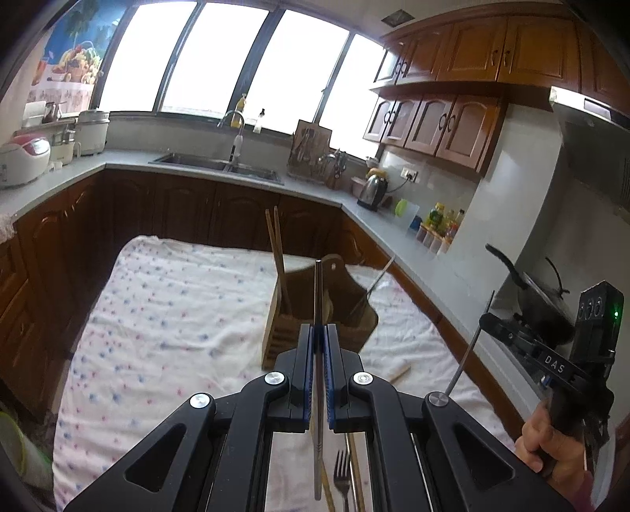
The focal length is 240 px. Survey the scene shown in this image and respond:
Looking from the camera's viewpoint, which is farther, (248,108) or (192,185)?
(248,108)

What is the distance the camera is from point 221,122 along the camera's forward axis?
1.302m

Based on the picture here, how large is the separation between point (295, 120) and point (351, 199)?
33.01 inches

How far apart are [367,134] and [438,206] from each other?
35.33 inches

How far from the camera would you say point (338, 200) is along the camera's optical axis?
1.413m

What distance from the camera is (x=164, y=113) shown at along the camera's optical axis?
1.236 m

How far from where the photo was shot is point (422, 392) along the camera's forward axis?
0.403 m

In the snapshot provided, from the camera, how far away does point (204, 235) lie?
49.52 inches

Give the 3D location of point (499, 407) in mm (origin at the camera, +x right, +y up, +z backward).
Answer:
(452, -343, -404)

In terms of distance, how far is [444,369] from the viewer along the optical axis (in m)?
0.475

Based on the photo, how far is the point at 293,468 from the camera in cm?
22.6

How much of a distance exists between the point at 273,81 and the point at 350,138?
2.710 ft

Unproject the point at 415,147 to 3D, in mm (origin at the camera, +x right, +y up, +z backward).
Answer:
(564, 720, -1212)

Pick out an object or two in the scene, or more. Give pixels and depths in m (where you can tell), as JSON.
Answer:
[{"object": "sink", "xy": [221, 164], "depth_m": 1.405}, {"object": "wooden utensil holder", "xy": [301, 304], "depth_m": 0.363}, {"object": "black pan", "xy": [543, 303]}, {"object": "metal chopstick", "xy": [318, 288]}, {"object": "dish rack", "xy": [311, 154], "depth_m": 1.532}, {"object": "kettle", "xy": [372, 191], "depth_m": 1.458}]

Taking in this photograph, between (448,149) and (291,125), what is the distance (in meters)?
1.254

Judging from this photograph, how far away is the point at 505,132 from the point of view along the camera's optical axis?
706mm

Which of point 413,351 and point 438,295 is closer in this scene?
point 413,351

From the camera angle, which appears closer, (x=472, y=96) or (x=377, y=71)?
(x=472, y=96)
